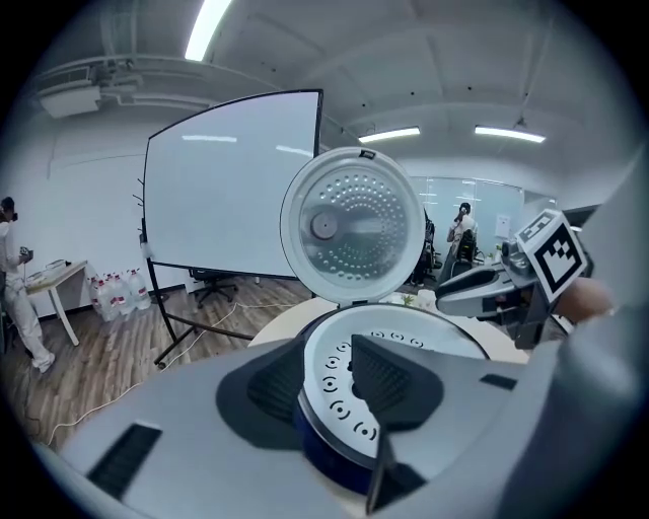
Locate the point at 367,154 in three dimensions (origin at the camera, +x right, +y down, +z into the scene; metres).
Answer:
(0.071, -0.176, 0.215)

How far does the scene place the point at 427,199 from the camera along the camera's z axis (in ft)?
9.893

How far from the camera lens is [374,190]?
9.49 inches

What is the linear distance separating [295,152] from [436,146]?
4.047m

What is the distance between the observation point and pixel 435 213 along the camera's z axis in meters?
2.965

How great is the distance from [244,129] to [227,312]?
185.7 cm

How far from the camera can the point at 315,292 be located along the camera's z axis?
240mm

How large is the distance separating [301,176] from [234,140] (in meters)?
0.664

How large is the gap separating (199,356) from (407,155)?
5109 millimetres

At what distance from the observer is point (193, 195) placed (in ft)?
1.987

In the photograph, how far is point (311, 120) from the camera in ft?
1.657

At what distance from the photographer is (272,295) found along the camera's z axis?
213.6 centimetres

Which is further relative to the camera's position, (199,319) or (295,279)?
(199,319)

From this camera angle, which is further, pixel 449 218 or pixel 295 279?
pixel 449 218

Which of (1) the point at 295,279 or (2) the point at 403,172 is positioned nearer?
(2) the point at 403,172

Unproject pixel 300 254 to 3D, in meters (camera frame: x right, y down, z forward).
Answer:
(-0.037, -0.010, 0.233)

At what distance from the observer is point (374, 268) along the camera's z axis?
0.270 m

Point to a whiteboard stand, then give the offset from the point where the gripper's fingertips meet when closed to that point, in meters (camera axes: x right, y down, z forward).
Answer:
[234,183], offset (-0.414, -0.407, 0.481)
